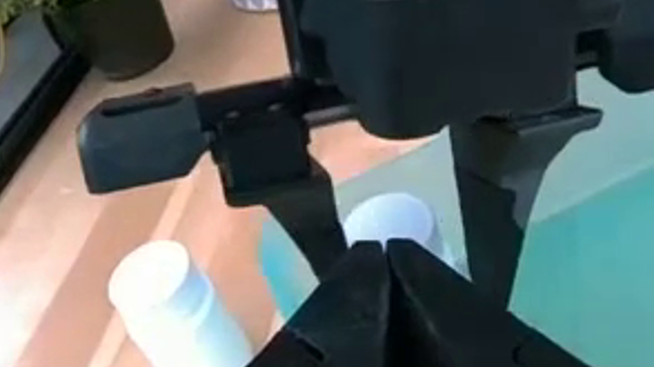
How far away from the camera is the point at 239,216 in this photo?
40.5 centimetres

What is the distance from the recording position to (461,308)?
8.2 centimetres

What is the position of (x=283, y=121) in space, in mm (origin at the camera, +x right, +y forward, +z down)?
(-12, 201, -18)

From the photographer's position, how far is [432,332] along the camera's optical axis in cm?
7.8

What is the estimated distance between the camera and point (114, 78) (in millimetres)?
562

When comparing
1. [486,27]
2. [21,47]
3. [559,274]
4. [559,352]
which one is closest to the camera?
[559,352]

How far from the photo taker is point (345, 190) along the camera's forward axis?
11.58 inches

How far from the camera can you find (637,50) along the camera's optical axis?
20.5 centimetres

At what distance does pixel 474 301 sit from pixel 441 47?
76mm

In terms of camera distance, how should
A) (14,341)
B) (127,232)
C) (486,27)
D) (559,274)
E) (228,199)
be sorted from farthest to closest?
(127,232)
(14,341)
(559,274)
(228,199)
(486,27)

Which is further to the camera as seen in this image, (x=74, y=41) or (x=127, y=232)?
(x=74, y=41)

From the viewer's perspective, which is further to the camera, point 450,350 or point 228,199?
point 228,199

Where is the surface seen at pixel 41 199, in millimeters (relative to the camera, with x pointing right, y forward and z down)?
(-191, 476, 10)

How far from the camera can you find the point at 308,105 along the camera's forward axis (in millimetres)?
214

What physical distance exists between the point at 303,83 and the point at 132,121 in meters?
0.052

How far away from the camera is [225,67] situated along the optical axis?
526mm

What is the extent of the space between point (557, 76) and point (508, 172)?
2.74 inches

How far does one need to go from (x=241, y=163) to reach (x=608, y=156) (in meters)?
0.203

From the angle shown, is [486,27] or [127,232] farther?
[127,232]

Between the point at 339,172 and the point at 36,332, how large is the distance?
0.185m

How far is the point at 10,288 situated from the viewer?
417 mm

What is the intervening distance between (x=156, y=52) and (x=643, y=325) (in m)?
0.400

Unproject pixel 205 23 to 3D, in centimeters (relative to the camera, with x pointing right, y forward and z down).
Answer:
(-10.1, 58.7, -13.3)
